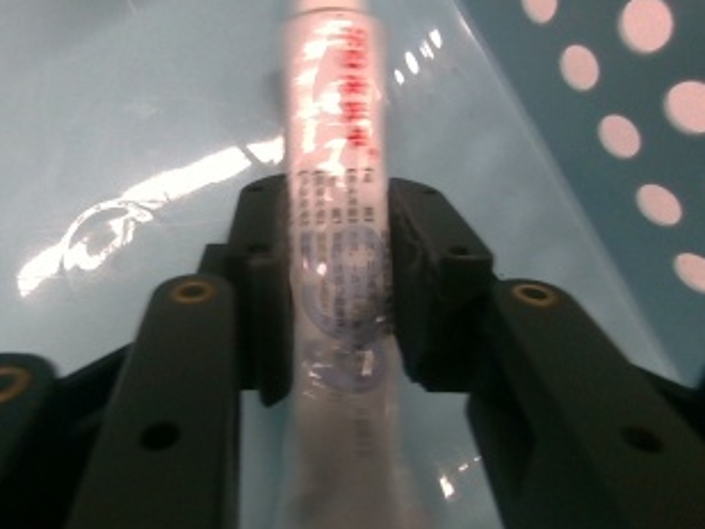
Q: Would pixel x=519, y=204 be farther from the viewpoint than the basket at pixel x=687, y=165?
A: Yes.
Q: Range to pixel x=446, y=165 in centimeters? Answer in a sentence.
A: Relative to the camera, pixel x=446, y=165 sits at a depth of 11 cm.
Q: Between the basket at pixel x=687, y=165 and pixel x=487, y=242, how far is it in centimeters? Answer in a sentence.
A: The distance separating pixel x=487, y=242 and the basket at pixel x=687, y=165 is roughly 4 cm.
